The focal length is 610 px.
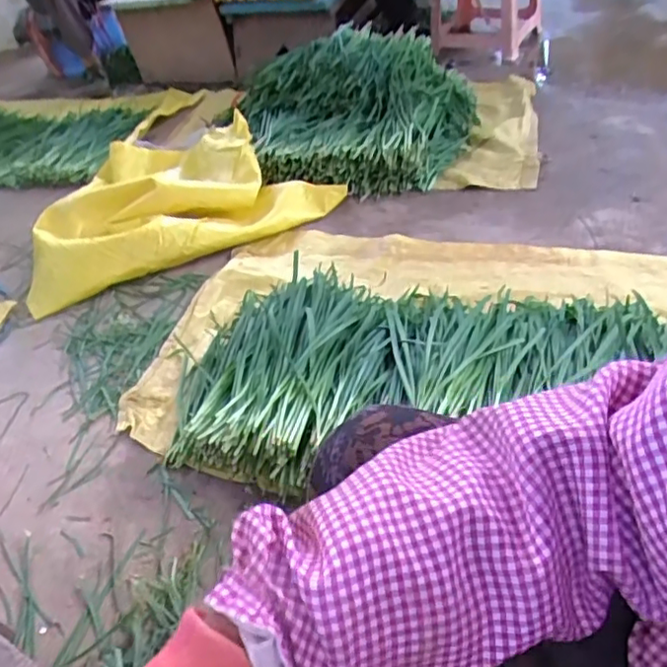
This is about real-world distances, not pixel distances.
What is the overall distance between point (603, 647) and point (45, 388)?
94.8 cm

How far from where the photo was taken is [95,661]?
0.69 m

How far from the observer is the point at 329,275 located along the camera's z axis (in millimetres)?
1030

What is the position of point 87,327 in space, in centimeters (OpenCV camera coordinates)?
(-45.4, -1.2, 113.4)

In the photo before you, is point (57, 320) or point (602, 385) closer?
point (602, 385)

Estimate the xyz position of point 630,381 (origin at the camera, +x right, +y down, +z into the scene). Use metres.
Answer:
(0.165, 0.027, 0.341)

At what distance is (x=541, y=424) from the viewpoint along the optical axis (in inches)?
12.52

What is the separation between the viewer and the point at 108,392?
39.54 inches

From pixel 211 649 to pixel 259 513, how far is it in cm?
6.6

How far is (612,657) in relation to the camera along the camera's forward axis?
33.6cm

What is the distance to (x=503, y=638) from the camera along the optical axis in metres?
0.30

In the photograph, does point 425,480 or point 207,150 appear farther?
point 207,150

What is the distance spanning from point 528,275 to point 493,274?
0.220 feet

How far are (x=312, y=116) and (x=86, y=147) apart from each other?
56.8cm

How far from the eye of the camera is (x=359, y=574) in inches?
10.90

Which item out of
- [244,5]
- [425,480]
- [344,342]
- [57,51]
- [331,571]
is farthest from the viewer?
[57,51]

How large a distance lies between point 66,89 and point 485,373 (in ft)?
6.16

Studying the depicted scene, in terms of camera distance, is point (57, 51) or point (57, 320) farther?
point (57, 51)

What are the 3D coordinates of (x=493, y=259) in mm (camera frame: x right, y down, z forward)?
(297, -136, 1138)

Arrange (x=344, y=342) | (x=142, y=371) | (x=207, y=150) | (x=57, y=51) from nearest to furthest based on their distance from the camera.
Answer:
(x=344, y=342)
(x=142, y=371)
(x=207, y=150)
(x=57, y=51)

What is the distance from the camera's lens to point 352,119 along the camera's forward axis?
1.38 metres

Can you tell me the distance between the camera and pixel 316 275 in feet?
3.32

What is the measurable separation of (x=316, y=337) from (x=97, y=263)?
54.1 cm
